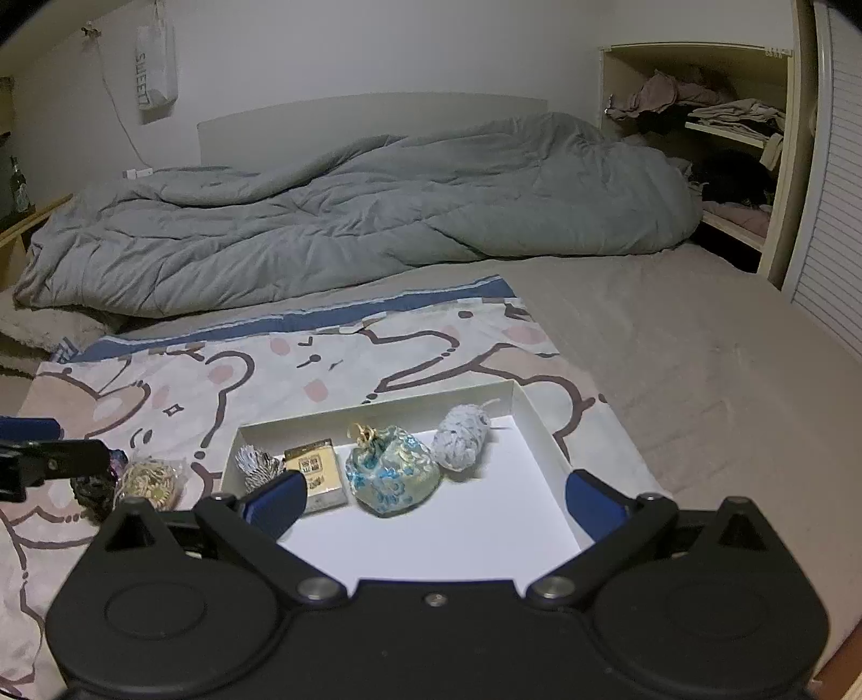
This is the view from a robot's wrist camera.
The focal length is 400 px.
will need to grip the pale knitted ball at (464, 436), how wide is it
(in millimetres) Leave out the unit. 49
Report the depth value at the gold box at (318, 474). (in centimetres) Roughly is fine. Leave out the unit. 37
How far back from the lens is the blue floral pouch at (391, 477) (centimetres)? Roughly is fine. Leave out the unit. 36
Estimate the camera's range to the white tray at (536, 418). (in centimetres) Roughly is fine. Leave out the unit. 40
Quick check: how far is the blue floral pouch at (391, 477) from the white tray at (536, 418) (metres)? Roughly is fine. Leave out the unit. 0.16
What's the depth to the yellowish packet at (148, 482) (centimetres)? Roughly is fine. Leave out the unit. 34
